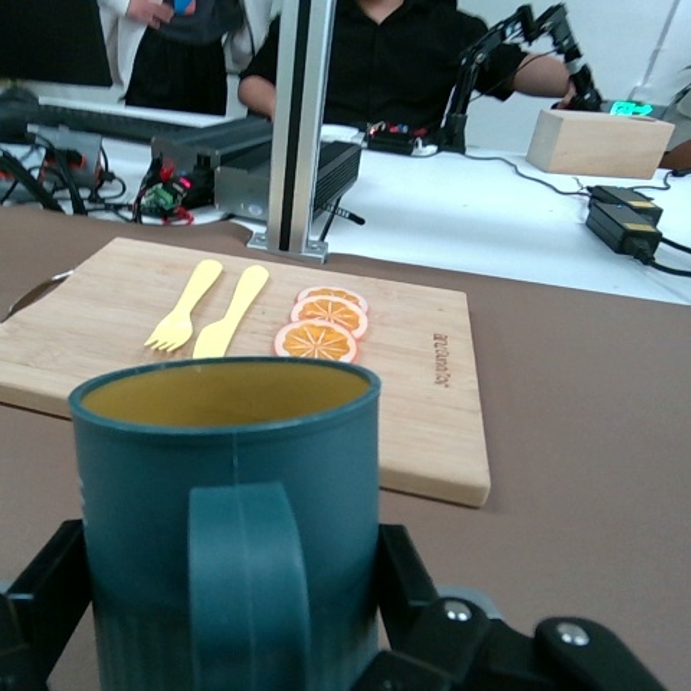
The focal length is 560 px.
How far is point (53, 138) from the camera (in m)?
0.747
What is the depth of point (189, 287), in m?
0.441
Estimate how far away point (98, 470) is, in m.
0.117
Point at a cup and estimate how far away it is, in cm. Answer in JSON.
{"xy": [231, 490], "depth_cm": 10.8}
